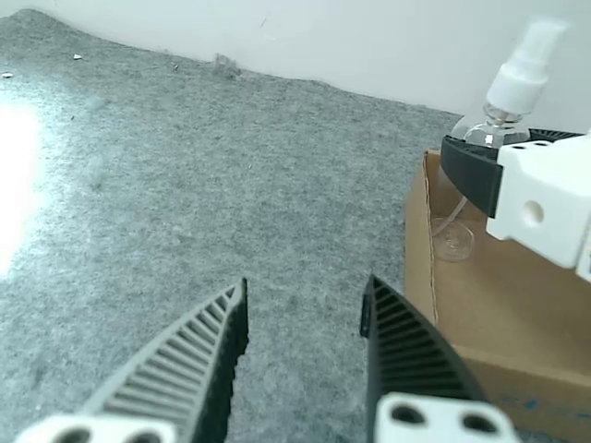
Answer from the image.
### Give the 3D distance separating the box located at (489, 305) and the white wall located at (305, 38). [centimeters] Digits only.
30.0

### What's the camera's distance to the white wall located at (305, 38) (centimeters)? Digits only.
41.0

### Distance from camera to the box located at (489, 305): does it exceed 49 centimetres?
No.

### does the spot at (52, 195) sit further than 20 centimetres away from the lens
Yes.

### What distance separates the spot at (196, 67) from the camera (centimeters)? Digits only.
43.5

